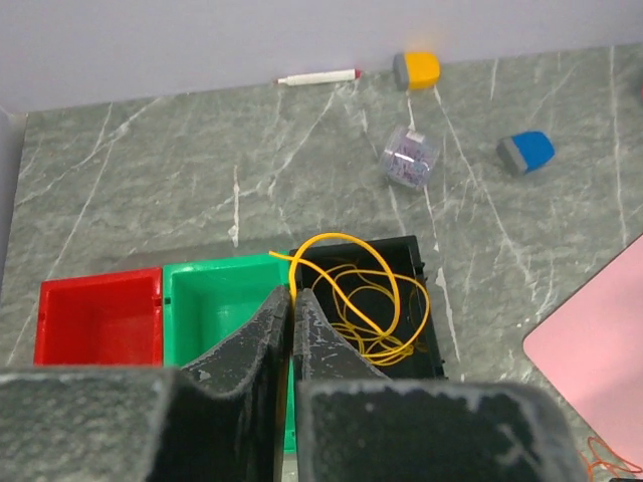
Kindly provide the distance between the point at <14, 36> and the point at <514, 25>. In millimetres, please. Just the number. 579
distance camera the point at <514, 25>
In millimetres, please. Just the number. 527
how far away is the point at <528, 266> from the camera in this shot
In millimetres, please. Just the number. 475
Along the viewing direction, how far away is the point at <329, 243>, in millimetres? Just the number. 490
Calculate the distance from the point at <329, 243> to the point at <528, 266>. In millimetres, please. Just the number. 220
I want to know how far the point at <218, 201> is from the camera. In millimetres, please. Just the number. 516
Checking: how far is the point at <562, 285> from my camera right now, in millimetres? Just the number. 466
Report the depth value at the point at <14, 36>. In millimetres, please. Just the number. 471
